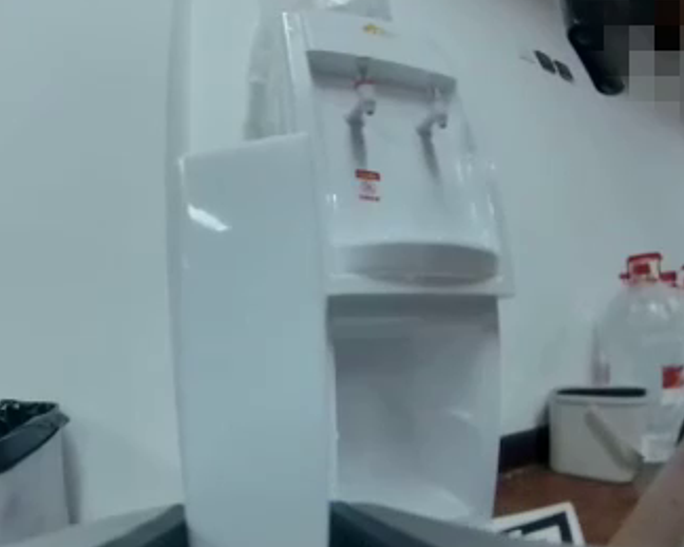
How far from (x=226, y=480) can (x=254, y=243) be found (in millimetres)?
61

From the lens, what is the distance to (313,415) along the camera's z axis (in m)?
0.071

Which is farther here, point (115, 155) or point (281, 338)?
point (115, 155)

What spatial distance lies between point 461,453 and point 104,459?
515mm

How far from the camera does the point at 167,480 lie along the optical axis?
28.2 centimetres

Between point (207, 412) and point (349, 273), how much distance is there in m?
0.299

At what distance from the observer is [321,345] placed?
0.252 ft

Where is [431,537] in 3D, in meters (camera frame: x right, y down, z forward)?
(0.025, 0.058, 0.059)

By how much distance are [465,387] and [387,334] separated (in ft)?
0.524

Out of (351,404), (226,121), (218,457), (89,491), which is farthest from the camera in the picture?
(226,121)

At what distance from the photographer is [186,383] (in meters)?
0.069

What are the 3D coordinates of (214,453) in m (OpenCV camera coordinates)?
(-0.030, 0.045, 0.066)

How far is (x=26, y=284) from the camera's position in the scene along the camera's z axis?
279mm

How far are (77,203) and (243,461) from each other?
43.4 cm

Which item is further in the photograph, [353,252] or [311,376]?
[353,252]

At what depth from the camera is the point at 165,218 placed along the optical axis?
14.30 inches

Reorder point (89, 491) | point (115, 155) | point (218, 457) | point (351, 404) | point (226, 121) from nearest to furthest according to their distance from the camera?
1. point (218, 457)
2. point (89, 491)
3. point (115, 155)
4. point (351, 404)
5. point (226, 121)

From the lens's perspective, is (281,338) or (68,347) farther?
(68,347)

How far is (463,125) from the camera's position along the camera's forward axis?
1.681 feet

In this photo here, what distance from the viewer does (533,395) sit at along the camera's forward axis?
32.04 inches

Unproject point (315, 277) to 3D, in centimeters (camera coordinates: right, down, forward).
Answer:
(-0.6, 0.1, 8.0)

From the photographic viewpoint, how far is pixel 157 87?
40.7 cm
